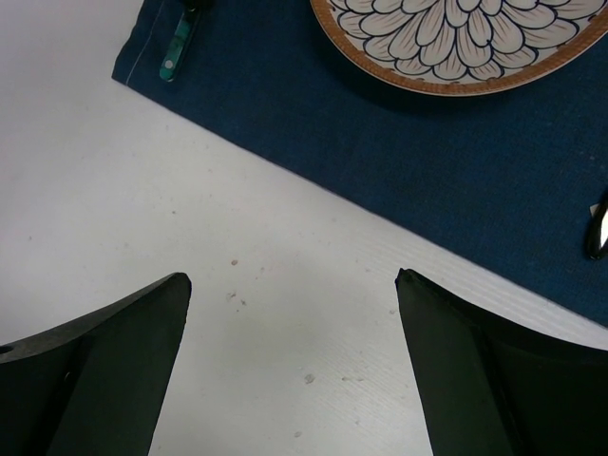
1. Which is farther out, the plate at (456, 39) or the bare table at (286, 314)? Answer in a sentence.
Comparing how far the plate at (456, 39) and the bare table at (286, 314) are from the camera, the farther is the bare table.
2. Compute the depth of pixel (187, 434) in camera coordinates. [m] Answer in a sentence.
Pixel (187, 434) has a depth from the camera of 0.32 m.
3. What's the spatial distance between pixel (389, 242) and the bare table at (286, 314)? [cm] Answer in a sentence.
The direct distance between pixel (389, 242) and the bare table at (286, 314) works out to 10 cm.
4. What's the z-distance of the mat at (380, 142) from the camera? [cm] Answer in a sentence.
From where the picture was taken, the mat at (380, 142) is about 27 cm away.
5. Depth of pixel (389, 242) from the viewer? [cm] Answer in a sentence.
Along the camera's viewing axis, pixel (389, 242) is 27 cm out.
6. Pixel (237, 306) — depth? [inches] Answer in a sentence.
The depth of pixel (237, 306) is 12 in.
